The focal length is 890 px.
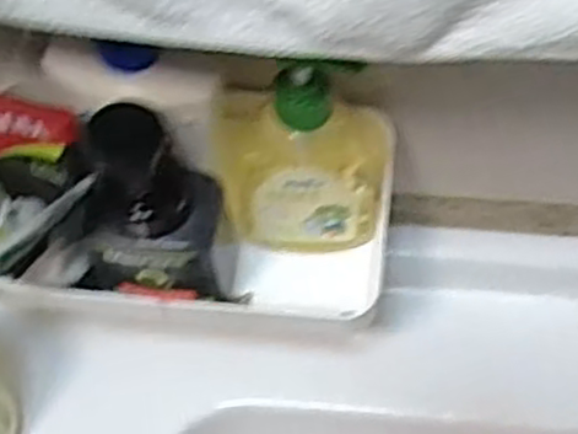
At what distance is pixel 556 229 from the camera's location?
607mm

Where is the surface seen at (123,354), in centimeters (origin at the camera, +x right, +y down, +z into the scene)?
(-11.8, 9.8, 64.7)

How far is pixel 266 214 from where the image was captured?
53.5cm

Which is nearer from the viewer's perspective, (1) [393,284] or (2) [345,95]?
(2) [345,95]

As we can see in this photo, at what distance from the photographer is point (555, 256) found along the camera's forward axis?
616mm

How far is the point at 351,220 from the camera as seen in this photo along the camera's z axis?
540 millimetres

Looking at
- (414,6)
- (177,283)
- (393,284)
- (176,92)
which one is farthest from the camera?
(393,284)

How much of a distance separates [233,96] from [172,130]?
49mm

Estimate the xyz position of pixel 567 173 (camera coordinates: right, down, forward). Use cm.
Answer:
(20.6, -3.2, 64.6)

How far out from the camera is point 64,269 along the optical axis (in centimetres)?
52.0

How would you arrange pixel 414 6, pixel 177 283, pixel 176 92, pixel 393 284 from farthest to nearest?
pixel 393 284 → pixel 177 283 → pixel 176 92 → pixel 414 6

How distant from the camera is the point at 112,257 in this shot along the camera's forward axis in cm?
49.5

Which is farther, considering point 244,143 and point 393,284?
point 393,284

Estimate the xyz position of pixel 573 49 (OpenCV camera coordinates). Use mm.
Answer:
(104, -61, 317)

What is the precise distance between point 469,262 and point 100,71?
29.9 centimetres

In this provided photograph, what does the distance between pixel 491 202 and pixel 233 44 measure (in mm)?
313

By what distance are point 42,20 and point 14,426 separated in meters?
0.326

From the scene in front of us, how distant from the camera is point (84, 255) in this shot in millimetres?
524

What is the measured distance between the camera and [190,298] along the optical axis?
521 mm

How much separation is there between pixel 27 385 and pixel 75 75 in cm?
25.6

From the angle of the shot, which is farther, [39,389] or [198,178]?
[39,389]

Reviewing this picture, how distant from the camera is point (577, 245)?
61.1cm

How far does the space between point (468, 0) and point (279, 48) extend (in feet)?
0.251
